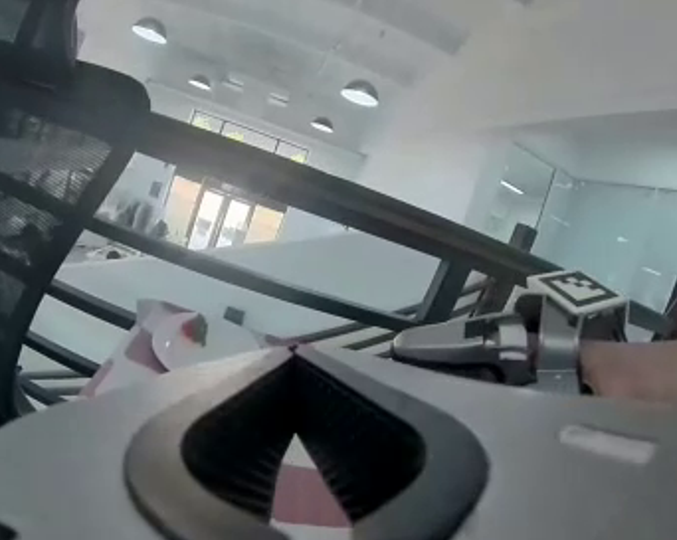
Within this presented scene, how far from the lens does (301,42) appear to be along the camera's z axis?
13.327 ft

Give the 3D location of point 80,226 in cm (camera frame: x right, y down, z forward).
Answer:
(-29.7, -3.8, 26.8)

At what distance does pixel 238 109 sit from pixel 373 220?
20.022 feet

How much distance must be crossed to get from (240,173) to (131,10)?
584.6 cm

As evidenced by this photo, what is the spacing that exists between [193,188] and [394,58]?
417.4cm

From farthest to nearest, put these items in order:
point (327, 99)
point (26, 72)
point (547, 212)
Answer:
point (327, 99) → point (547, 212) → point (26, 72)

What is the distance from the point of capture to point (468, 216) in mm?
3544

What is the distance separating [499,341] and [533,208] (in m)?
4.75

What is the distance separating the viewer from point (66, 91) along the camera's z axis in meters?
0.23

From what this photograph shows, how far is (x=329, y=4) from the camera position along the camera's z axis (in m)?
3.18

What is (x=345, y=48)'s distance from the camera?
406.5cm

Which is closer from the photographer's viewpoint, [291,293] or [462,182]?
[291,293]

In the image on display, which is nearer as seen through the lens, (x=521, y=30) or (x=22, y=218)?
(x=22, y=218)

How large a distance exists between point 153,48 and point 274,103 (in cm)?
264.4

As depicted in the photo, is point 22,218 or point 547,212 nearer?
point 22,218

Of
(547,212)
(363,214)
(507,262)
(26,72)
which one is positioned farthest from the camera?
(547,212)

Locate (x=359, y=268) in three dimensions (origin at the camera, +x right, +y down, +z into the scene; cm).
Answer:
(14.8, -1.2, 215.6)

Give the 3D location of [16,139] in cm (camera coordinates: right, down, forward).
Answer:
(-40.2, -14.6, 22.2)

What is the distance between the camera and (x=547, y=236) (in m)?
4.04

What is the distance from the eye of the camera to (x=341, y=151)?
18.785 feet

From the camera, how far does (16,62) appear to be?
193 millimetres

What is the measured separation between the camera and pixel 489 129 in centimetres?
309.5

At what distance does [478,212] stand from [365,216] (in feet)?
11.38
